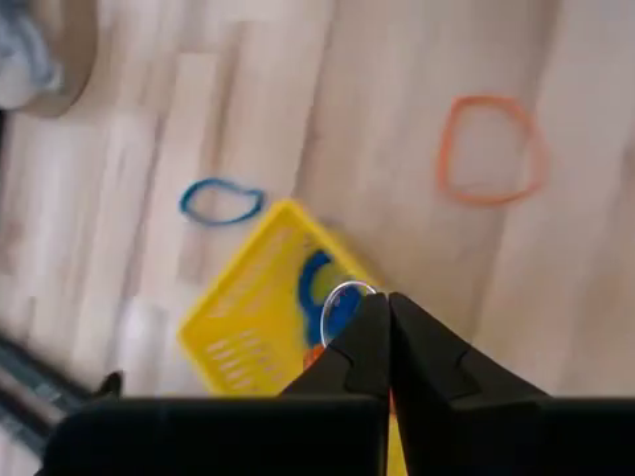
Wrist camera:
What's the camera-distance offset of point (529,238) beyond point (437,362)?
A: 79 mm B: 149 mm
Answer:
B
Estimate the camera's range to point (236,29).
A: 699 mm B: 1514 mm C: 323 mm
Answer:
C
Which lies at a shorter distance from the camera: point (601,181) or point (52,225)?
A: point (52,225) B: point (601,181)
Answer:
B
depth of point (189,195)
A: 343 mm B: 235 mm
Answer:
A
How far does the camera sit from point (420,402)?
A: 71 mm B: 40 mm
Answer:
A
